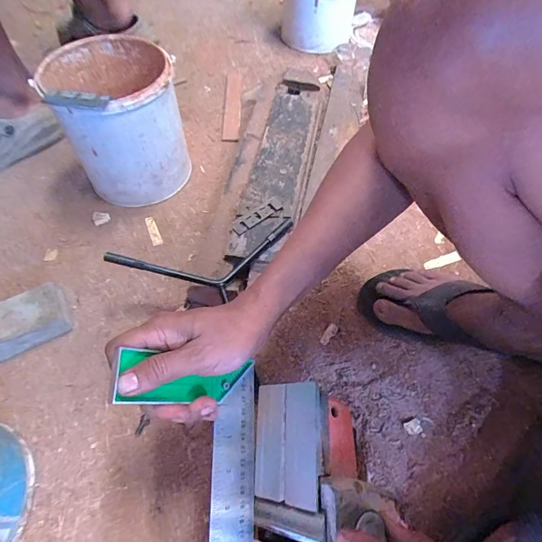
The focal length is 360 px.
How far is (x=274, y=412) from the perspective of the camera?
32.0 centimetres

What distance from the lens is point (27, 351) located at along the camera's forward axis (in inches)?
18.62

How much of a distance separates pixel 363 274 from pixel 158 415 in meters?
0.375

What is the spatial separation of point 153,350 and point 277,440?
0.131 metres

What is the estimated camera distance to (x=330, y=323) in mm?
500

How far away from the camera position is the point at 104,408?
433 mm

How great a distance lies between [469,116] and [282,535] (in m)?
0.306

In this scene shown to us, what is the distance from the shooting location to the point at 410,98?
16.5 cm

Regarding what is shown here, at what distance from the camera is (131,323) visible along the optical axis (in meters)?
0.492

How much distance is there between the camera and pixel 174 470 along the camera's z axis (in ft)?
1.309

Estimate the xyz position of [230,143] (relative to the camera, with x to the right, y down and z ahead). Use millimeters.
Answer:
(-80, -253, 718)

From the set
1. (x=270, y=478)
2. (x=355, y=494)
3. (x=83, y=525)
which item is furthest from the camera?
(x=83, y=525)

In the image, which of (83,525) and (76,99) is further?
(76,99)

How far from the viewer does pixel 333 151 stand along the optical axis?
68.4cm

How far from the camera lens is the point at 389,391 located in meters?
0.454

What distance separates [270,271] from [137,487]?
11.28 inches

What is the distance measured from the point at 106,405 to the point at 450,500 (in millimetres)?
403

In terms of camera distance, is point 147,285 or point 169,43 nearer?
point 147,285

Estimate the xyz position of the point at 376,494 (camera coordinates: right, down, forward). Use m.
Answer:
(0.081, 0.171, 0.277)

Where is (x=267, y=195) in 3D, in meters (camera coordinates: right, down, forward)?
(-0.006, -0.118, 0.563)

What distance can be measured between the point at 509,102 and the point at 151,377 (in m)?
0.256

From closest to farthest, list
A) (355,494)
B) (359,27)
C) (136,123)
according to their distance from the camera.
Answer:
1. (355,494)
2. (136,123)
3. (359,27)

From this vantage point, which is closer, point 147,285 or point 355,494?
point 355,494
